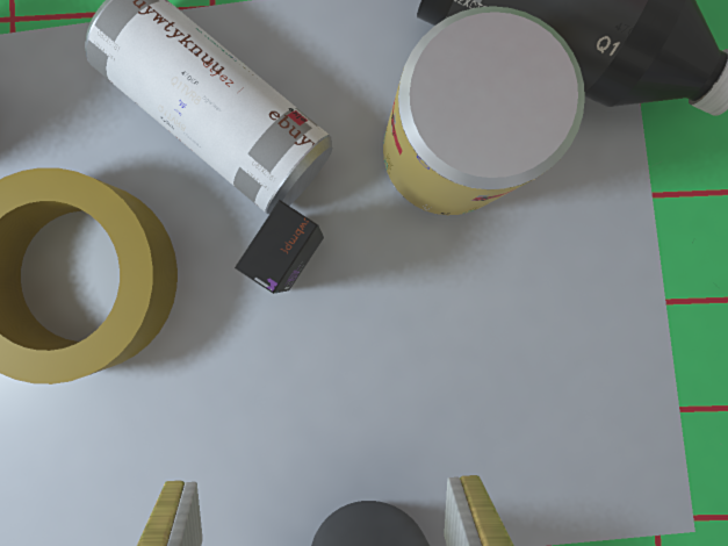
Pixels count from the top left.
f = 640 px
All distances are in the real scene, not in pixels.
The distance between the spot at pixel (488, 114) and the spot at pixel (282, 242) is 101 mm.
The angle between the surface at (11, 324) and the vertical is 0 degrees.
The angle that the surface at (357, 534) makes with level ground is 86 degrees.
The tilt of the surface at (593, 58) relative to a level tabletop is 52 degrees.
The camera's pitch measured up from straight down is 2 degrees.
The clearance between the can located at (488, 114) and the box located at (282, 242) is 49 mm.
